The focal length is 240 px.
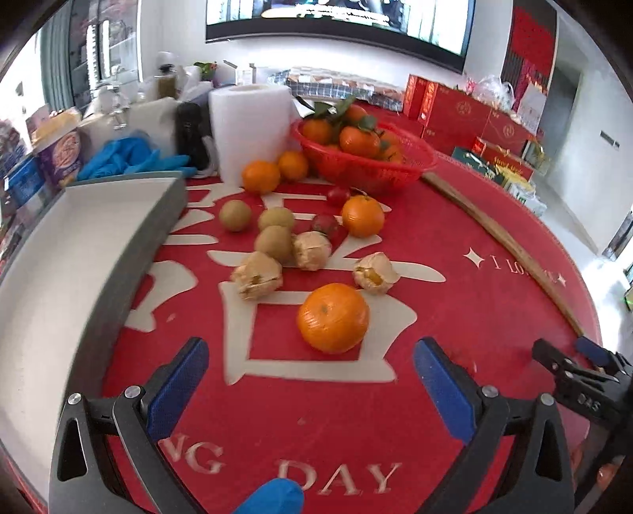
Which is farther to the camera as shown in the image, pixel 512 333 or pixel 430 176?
pixel 430 176

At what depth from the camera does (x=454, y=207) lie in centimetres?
25.2

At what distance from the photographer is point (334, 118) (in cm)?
21.9

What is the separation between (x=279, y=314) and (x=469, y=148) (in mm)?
1573

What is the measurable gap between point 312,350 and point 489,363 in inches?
5.07

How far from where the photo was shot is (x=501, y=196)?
31.1 cm

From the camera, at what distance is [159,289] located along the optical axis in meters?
0.148

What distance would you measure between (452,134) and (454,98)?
227 mm

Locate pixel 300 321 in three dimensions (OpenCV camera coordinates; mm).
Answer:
(-5, 27, 123)

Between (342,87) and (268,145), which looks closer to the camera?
(268,145)

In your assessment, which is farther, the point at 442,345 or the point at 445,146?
the point at 445,146

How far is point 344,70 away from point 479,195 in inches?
64.40

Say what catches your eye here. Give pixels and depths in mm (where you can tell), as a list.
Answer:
- red cloth (495,277): 184 mm
- large grey tray (59,277)
- white paper roll (249,123): 187 mm

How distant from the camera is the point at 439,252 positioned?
0.644ft

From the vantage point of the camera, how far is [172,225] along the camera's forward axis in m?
0.183

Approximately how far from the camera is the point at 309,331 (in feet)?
0.389

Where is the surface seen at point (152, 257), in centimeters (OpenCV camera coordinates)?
(-12.1, -1.0, 15.9)

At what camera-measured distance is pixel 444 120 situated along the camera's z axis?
3.335ft
